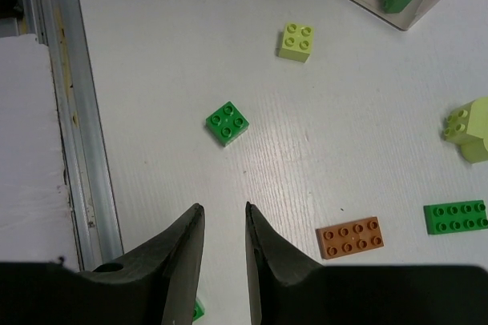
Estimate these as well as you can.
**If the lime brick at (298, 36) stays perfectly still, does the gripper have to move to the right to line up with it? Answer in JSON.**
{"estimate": true}

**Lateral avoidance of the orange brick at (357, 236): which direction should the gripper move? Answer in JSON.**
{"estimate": "left"}

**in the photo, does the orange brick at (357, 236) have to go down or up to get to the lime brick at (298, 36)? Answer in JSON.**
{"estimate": "up"}

